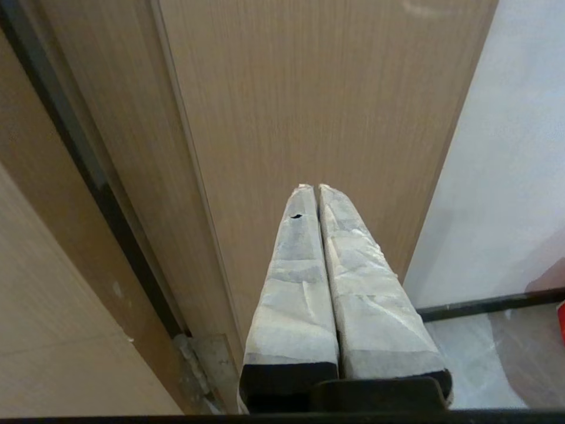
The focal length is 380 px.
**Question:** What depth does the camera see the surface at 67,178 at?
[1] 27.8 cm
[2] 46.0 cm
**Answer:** 1

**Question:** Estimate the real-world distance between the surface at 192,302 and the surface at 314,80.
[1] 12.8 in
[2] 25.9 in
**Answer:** 1

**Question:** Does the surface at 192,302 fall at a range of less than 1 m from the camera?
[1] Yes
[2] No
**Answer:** 1

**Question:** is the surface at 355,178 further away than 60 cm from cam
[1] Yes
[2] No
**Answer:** 2

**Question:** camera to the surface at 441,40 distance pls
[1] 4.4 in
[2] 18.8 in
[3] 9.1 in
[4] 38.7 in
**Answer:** 3

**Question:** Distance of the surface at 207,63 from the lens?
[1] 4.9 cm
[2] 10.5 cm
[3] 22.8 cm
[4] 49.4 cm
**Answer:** 3

